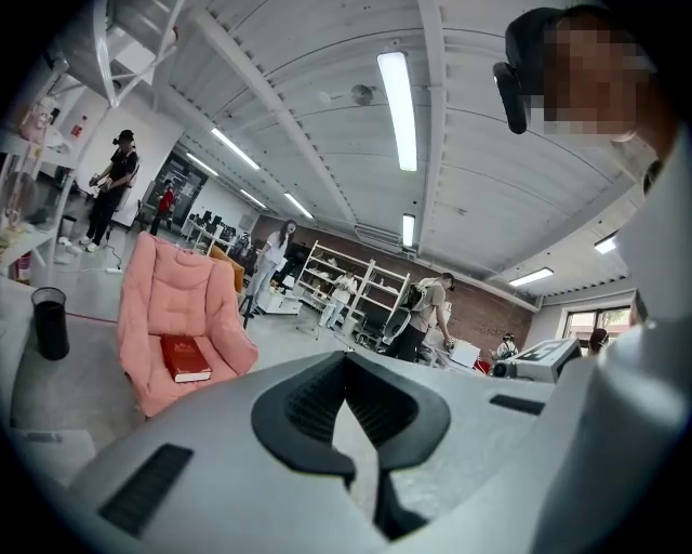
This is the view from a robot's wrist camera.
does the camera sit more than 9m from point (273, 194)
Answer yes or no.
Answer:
no
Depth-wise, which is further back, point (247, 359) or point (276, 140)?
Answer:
point (276, 140)
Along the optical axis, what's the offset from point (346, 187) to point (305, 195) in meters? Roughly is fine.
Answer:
roughly 1.1m
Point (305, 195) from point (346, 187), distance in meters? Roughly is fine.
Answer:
roughly 1.7m
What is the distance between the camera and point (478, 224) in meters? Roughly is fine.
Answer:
roughly 2.3m
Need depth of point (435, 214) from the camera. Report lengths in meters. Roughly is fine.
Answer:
roughly 2.7m
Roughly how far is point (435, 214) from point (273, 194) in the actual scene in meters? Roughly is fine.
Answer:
roughly 4.9m
